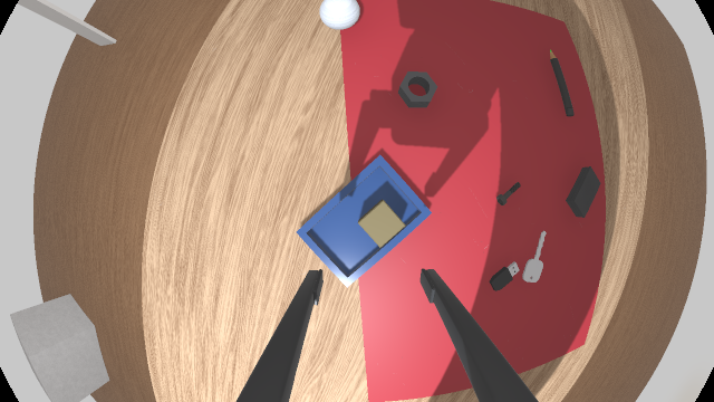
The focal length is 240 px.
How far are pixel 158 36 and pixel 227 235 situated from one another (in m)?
1.803

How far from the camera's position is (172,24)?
0.978 m

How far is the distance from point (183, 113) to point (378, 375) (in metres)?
0.395

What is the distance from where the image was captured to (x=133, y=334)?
3.445 ft

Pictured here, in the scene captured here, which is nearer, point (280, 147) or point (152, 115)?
point (280, 147)

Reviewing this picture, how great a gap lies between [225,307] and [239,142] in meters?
0.190

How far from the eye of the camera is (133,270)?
3.366ft

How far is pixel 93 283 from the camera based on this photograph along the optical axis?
1067 millimetres

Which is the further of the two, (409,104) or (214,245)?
(214,245)

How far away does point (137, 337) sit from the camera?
3.438 ft

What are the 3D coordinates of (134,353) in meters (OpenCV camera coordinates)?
(-1.726, 1.181, 1.060)

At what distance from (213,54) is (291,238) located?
0.252m

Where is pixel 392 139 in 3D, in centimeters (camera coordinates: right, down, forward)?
(3.4, -5.9, 22.8)

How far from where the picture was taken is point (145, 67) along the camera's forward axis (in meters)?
0.992

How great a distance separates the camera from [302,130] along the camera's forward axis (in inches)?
9.12

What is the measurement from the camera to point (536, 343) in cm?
22.4
